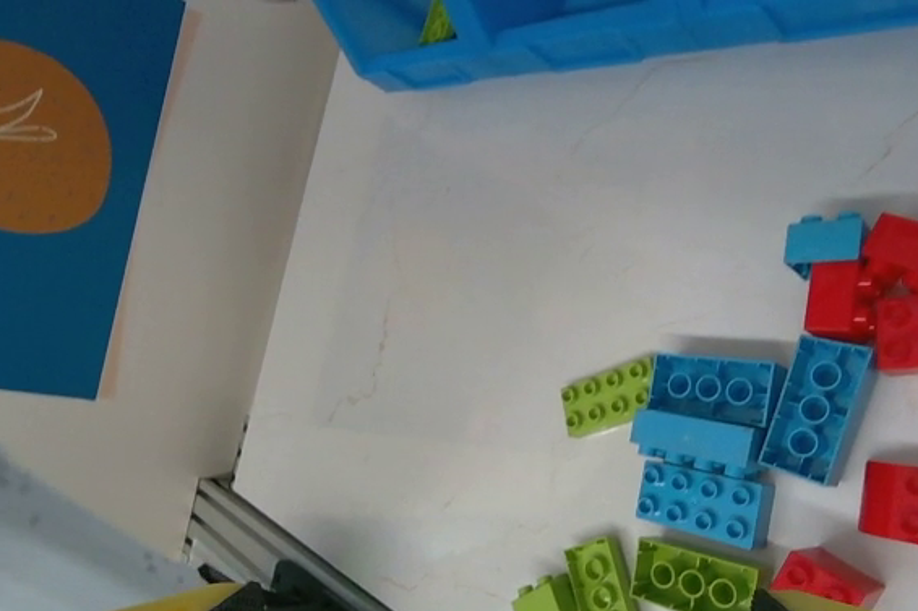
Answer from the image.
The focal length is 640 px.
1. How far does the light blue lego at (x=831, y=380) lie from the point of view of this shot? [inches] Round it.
11
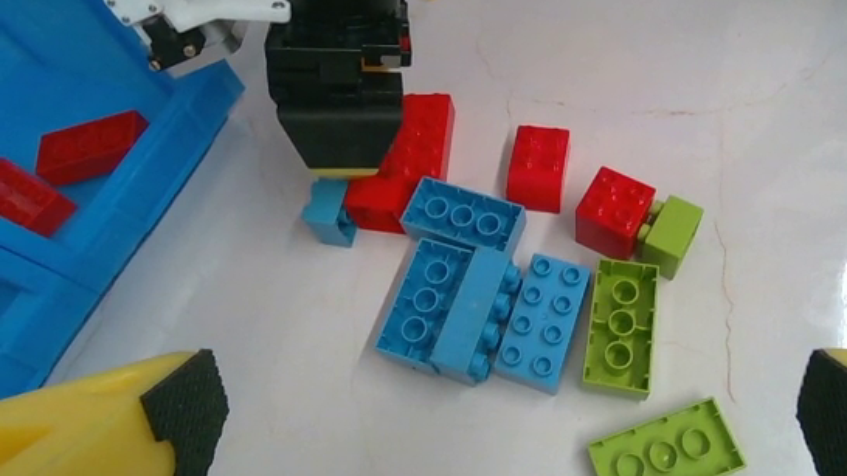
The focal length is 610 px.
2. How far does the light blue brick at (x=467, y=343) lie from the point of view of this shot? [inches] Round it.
11
